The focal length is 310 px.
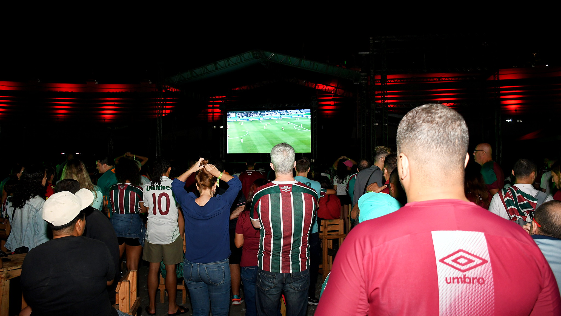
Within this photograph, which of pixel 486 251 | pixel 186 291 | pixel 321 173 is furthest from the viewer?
pixel 321 173

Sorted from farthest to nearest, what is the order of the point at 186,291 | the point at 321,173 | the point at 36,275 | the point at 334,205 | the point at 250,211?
the point at 321,173 → the point at 334,205 → the point at 186,291 → the point at 250,211 → the point at 36,275

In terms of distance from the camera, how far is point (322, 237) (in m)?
4.77

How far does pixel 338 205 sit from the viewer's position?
5035 mm

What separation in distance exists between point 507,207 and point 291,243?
7.02 ft

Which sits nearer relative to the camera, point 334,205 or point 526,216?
point 526,216

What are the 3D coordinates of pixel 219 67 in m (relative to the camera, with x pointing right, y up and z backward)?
(-2.51, 3.72, -12.59)

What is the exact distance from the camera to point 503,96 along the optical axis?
50.3ft

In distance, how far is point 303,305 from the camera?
8.25 ft

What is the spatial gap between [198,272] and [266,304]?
26.9 inches

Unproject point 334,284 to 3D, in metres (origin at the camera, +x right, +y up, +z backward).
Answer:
(0.15, -0.36, -0.88)

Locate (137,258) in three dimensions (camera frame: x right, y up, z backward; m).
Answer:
(-1.97, -1.38, -4.20)

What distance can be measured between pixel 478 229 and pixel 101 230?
2.63 m

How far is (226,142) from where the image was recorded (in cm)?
1397

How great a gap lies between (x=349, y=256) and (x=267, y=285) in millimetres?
1758

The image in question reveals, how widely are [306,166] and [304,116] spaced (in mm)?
9535

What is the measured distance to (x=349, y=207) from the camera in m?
6.98

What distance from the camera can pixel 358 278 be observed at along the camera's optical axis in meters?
0.85

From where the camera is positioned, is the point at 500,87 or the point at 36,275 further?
the point at 500,87

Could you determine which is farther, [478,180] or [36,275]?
[478,180]

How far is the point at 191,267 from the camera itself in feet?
8.96

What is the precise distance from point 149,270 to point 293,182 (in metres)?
2.35

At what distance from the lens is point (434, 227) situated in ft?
2.74
